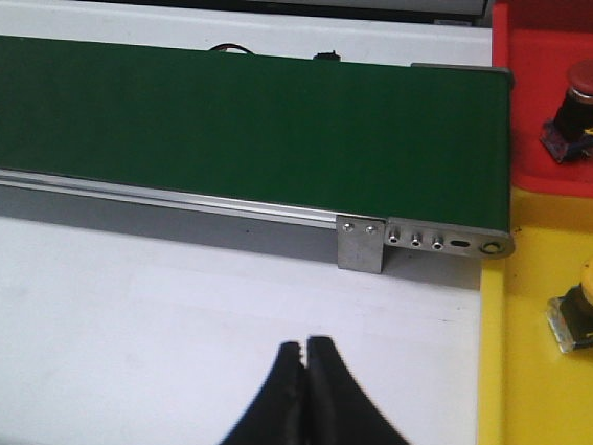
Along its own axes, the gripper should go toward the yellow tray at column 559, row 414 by 15.8 cm right and 14.7 cm down.
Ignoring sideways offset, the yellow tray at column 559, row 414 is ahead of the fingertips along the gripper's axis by 17.1 cm.
